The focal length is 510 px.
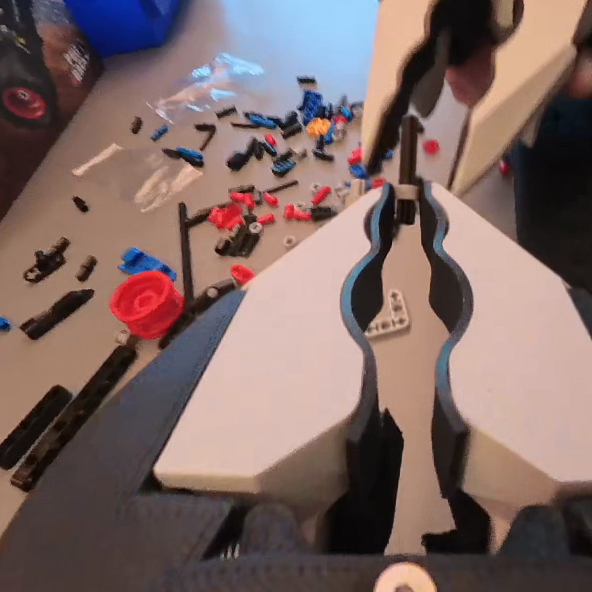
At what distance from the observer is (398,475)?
21.0cm

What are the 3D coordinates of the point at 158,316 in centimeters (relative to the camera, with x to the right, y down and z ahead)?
(-6.3, 0.9, 28.3)

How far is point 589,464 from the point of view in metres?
0.060

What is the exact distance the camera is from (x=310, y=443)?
0.071m

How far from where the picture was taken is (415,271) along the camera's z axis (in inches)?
10.48

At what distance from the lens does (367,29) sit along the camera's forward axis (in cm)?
43.7

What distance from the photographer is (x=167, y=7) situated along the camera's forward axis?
499mm

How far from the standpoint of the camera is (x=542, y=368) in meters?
0.073

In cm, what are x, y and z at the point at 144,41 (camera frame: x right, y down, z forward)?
(-13.4, -24.4, 51.0)

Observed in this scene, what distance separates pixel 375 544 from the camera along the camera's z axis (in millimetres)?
200

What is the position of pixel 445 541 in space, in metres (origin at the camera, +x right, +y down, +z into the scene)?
(0.058, 0.090, 0.190)

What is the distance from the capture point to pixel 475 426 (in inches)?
2.68

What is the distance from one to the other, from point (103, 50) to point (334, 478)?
0.551 metres
